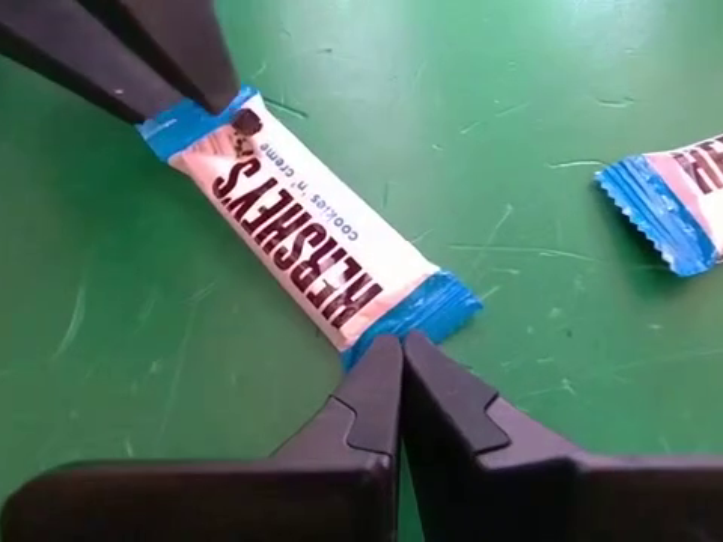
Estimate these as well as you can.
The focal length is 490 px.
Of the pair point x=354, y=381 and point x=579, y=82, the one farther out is point x=579, y=82.
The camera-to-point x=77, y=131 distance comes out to 0.141 meters.
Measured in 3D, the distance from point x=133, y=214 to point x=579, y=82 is 0.127 meters.
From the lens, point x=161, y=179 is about 0.133 meters away.
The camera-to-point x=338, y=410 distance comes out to 0.069 meters.
